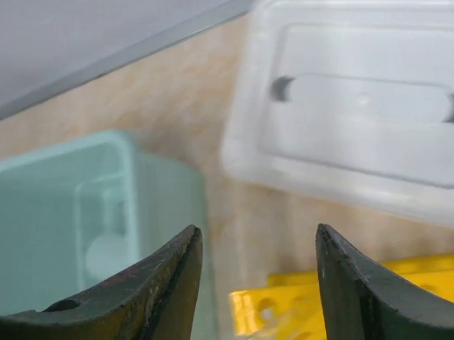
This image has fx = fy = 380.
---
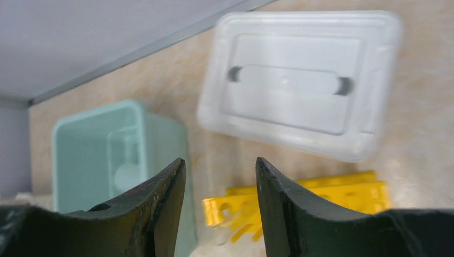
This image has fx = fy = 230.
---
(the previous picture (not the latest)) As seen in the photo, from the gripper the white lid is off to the right.
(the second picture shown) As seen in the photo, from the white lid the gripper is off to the left.
